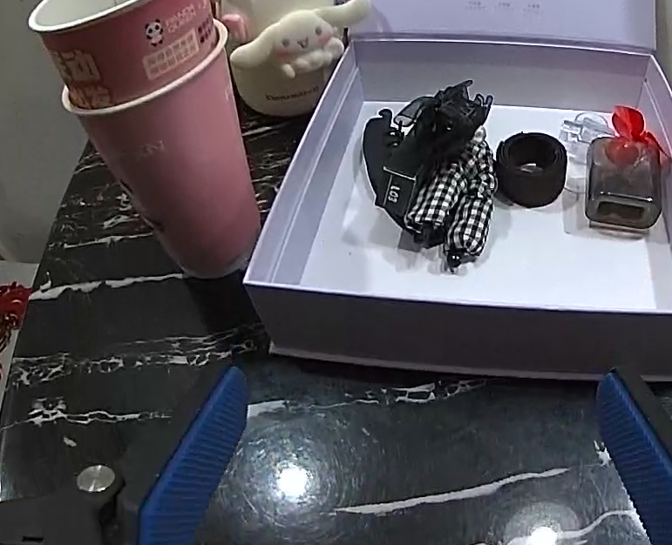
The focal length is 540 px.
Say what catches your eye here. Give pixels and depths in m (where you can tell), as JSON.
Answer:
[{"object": "red ribbon", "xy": [634, 127], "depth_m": 0.280}, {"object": "lavender gift box", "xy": [490, 323], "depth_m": 0.216}, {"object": "checkered bow clip", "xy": [459, 203], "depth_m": 0.300}, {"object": "black marble counter", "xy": [419, 507], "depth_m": 0.218}, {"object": "dark square glass bottle", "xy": [620, 179]}, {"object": "plush dog", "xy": [301, 40], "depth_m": 0.329}]

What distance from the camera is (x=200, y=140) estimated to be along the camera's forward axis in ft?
0.793

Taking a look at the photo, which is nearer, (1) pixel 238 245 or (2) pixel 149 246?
(1) pixel 238 245

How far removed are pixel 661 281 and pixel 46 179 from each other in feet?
2.735

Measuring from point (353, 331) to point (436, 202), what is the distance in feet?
0.275

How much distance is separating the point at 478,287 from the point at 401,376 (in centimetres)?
6.5

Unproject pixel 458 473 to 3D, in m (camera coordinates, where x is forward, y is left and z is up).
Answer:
(0.224, -0.052, -0.091)

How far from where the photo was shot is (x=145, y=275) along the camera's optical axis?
0.331 metres

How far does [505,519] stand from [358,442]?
0.076 m

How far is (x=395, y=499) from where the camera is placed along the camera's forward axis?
222 mm

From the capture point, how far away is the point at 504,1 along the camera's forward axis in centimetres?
32.4

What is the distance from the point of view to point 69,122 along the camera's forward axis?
685 mm

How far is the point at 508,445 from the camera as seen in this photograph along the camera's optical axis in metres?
0.227

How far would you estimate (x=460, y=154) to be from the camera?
11.61 inches

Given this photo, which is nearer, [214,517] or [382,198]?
[214,517]

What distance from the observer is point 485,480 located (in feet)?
0.720

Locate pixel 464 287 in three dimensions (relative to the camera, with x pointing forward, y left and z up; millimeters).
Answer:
(281, -69, -9)

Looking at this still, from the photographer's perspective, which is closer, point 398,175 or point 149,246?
point 398,175
